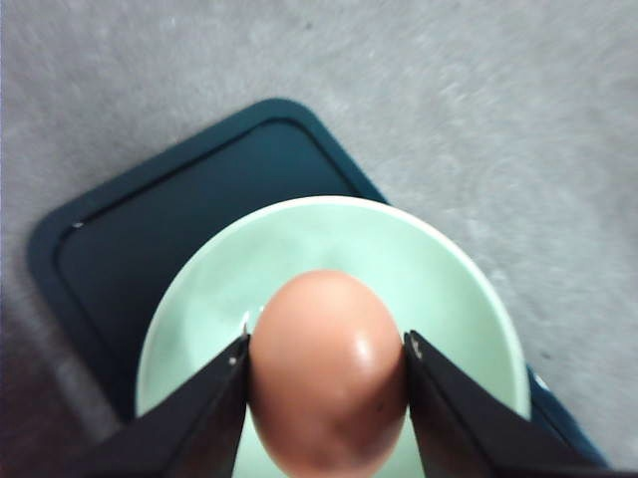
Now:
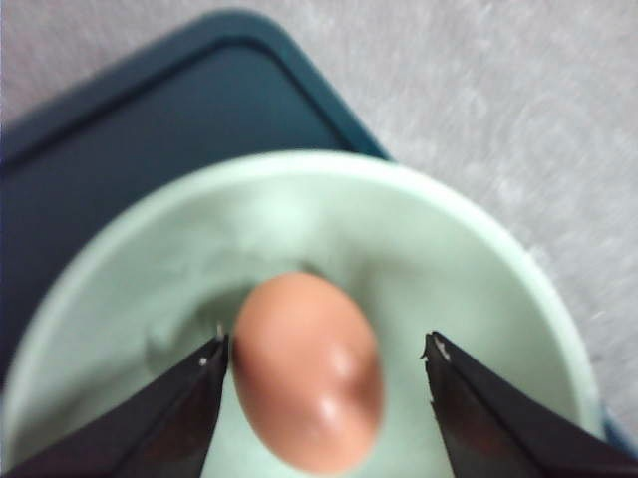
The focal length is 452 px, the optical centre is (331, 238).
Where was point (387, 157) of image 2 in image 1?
[386, 202]
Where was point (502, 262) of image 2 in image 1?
[457, 266]
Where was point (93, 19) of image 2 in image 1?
[178, 102]
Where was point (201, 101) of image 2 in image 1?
[253, 160]
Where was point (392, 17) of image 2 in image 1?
[391, 103]
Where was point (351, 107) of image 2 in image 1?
[360, 166]
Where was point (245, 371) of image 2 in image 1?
moved
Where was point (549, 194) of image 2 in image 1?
[508, 233]
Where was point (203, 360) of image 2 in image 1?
on the gripper
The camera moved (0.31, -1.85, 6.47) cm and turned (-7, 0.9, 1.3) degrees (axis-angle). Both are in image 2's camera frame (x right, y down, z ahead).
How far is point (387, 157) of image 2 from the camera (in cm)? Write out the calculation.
Same point in image 1: (386, 202)
Lens distortion: small
Corrected for the turn = (386, 202) rotated by (7, -0.9, -1.3) degrees = (378, 145)
Shift in y = 145 - 157 = -12 px
Pixels from centre = 145 - 238 = -93 px
Depth = (focal length * move down - pixels from centre * move ahead) / shift = (452 * (-1.85) - (-93) * 6.47) / (-12) = (-836.2 - (-601.71)) / (-12) = -234.49 / (-12) = 19.5 cm
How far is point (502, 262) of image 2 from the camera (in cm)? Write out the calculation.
Same point in image 1: (457, 266)
Lens distortion: small
Corrected for the turn = (457, 266) rotated by (7, -0.9, -1.3) degrees = (449, 208)
Shift in y = 208 - 262 = -54 px
Pixels from centre = 208 - 238 = -30 px
Depth = (focal length * move down - pixels from centre * move ahead) / shift = (452 * (-1.85) - (-30) * 6.47) / (-54) = (-836.2 - (-194.1)) / (-54) = -642.1 / (-54) = 11.9 cm
